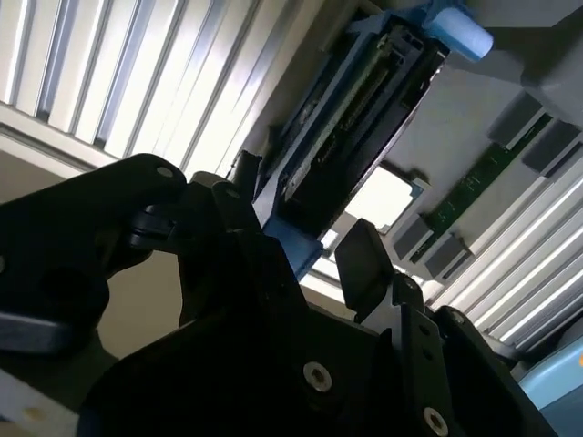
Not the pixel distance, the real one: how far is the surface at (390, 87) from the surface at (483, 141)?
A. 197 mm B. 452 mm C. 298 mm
A.
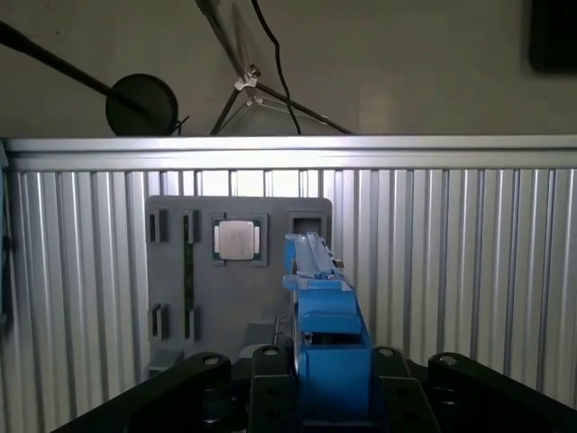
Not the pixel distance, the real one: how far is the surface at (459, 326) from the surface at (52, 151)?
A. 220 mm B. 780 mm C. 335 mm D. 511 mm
D.
